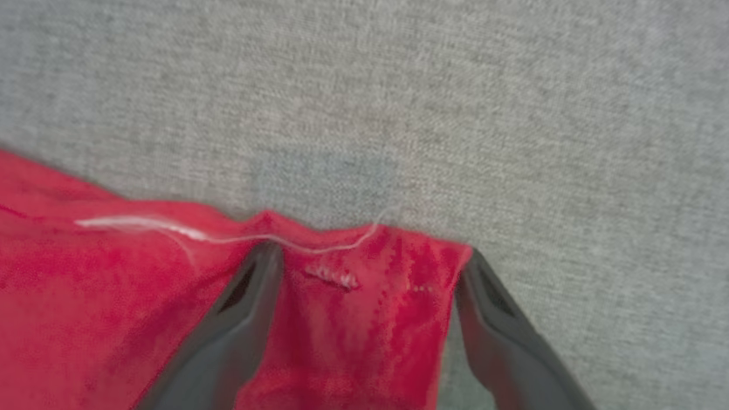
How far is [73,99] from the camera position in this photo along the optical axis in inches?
3.67

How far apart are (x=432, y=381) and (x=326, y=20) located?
0.09 metres

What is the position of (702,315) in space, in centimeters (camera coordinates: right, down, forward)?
(8.4, 2.7, 10.6)

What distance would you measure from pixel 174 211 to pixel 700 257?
0.13 meters

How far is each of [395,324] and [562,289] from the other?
4.2cm

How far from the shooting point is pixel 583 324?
0.340 feet

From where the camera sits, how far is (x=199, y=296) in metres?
0.09

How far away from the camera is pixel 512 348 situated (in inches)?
2.95

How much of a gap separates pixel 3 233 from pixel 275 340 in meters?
0.07

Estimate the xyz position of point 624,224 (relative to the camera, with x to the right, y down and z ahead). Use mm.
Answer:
(62, 5, 104)

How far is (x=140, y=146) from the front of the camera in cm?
9.5

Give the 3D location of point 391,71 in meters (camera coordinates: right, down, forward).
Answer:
(0.006, -0.030, 0.099)

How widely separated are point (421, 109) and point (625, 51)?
51 mm

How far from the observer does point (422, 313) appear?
3.75 inches

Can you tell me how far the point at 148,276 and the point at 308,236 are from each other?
0.04 metres

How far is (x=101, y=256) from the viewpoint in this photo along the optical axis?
0.302 feet

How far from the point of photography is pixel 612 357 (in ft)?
0.34

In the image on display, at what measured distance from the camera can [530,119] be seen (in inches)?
4.00
